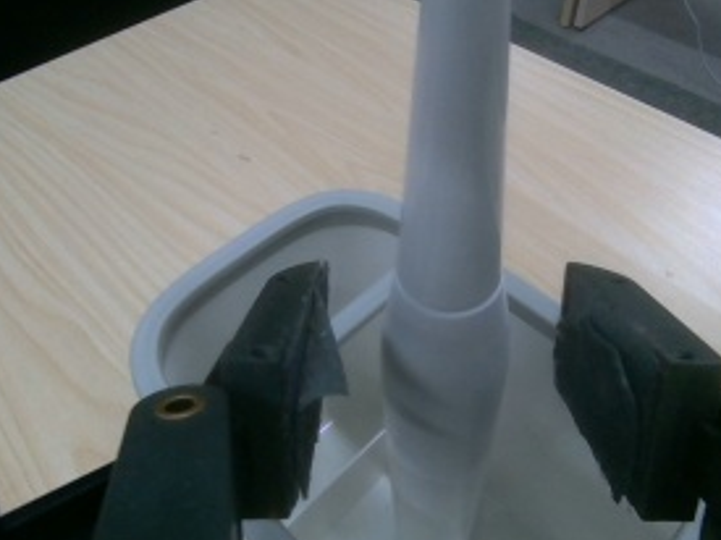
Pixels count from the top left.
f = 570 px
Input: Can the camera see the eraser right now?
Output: no
